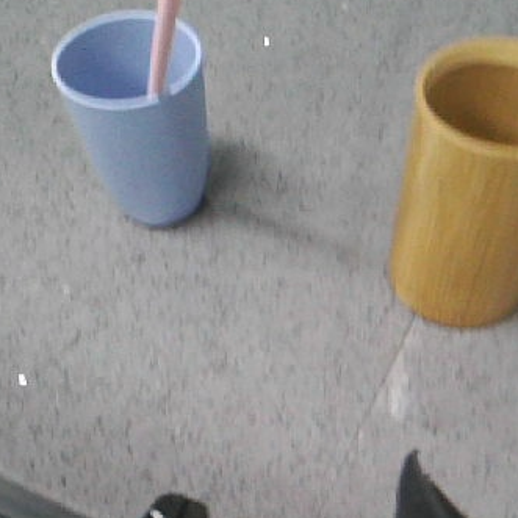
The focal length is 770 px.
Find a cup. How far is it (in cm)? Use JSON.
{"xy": [135, 118], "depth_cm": 38.8}
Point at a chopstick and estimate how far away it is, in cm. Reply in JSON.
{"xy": [168, 32], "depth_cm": 34.3}
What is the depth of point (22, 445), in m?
0.397
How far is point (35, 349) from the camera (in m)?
0.430
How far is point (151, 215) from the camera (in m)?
0.464
